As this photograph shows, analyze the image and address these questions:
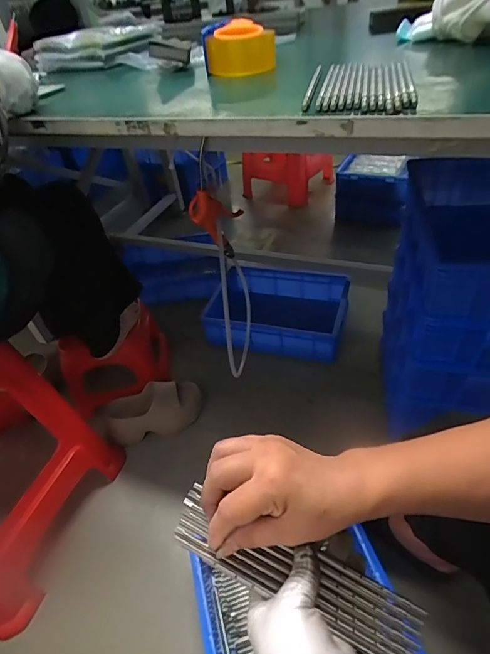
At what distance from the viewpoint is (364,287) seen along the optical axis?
1.386 metres

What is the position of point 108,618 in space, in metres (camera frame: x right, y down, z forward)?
(-0.253, 0.540, 0.734)

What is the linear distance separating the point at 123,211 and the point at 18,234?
121.6 centimetres

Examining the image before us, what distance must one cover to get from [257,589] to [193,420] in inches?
28.15

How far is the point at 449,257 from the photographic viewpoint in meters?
0.922

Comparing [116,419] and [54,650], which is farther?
[116,419]

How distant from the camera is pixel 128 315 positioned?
102.6 cm

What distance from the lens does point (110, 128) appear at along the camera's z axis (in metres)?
0.517

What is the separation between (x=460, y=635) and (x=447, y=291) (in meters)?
0.562

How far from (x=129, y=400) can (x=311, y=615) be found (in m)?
0.770

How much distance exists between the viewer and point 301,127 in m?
0.424

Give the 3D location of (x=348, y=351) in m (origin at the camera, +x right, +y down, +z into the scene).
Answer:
(0.315, 0.076, 1.208)

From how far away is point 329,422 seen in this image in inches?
38.74

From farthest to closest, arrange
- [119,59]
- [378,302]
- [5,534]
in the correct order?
1. [378,302]
2. [119,59]
3. [5,534]

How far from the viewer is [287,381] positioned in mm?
1042

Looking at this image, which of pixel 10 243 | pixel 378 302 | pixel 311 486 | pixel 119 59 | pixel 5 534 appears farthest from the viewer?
pixel 378 302

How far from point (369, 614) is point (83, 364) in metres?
0.830

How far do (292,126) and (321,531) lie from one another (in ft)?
1.278

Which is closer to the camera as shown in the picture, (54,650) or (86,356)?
(54,650)

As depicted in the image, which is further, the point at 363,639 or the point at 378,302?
the point at 378,302

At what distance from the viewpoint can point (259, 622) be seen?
286 millimetres

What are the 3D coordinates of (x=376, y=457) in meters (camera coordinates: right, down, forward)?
(0.112, 0.111, 0.339)

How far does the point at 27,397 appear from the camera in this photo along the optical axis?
719 mm
